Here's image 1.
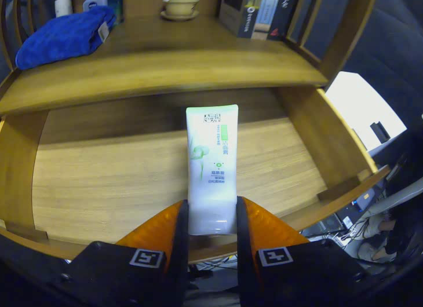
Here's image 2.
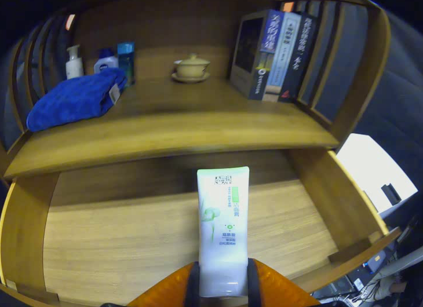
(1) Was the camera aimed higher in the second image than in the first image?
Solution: yes
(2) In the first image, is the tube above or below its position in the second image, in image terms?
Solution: above
